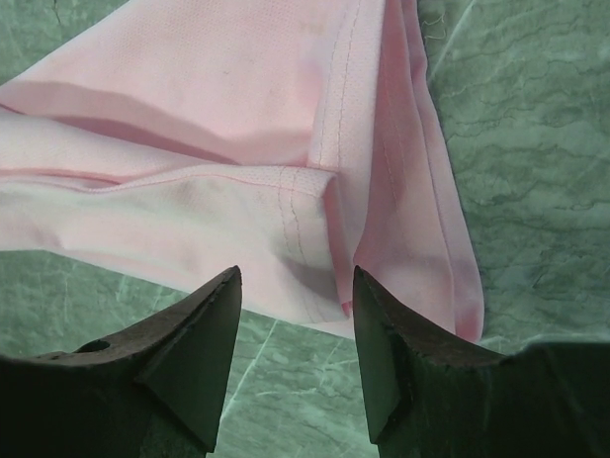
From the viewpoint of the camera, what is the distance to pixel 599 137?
12.7 centimetres

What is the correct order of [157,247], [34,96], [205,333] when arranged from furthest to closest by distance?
[34,96], [157,247], [205,333]

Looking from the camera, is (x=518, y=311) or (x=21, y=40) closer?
(x=518, y=311)

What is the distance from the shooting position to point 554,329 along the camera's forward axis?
154 millimetres

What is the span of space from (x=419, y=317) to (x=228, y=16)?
0.474ft

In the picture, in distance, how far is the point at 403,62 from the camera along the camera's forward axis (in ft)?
0.448

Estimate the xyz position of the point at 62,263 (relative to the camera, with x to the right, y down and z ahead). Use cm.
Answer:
(-18.1, 2.6, 29.0)

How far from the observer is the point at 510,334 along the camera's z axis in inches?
6.38

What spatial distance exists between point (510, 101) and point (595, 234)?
0.187 ft

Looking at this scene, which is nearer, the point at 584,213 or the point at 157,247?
the point at 584,213

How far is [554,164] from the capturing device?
0.135 meters

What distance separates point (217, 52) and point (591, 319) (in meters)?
0.189

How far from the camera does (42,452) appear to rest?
0.046 metres

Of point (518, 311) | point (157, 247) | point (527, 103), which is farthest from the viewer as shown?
point (157, 247)

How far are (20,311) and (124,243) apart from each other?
0.217 m

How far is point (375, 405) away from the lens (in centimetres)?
9.6

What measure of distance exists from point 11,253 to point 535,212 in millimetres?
371

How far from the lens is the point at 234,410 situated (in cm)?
25.9

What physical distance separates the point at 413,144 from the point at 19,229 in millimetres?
234

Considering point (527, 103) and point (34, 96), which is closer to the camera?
point (527, 103)

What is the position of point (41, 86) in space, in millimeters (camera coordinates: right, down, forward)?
(-151, -81, 222)

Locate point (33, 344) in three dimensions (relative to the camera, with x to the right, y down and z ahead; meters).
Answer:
(-0.251, 0.107, 0.357)

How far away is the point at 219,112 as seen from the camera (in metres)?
0.182
